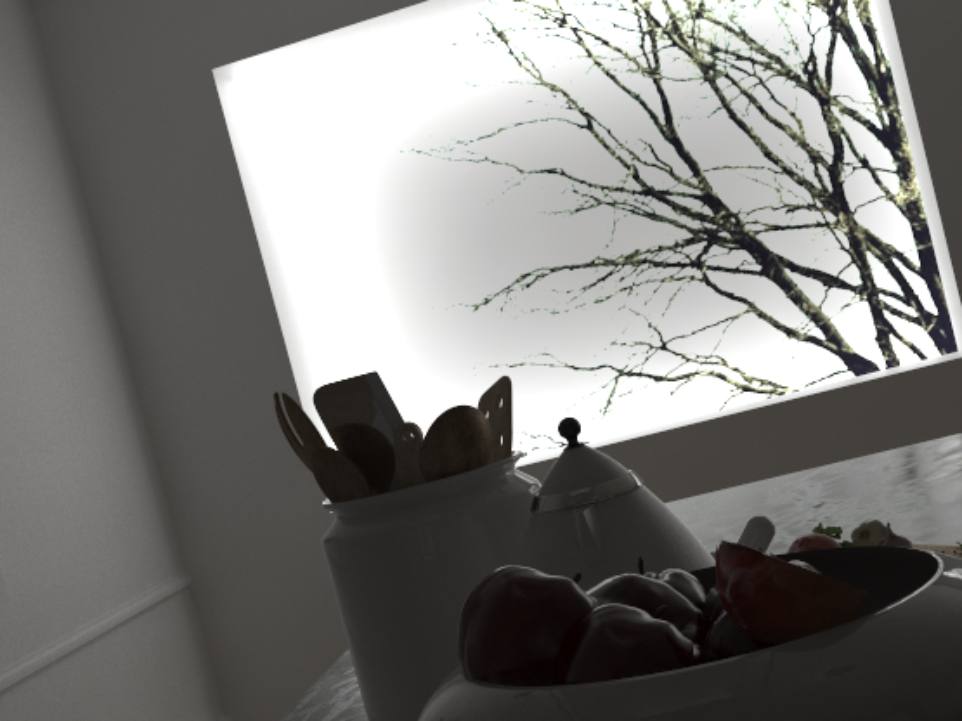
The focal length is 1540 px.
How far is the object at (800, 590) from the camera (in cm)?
60.2
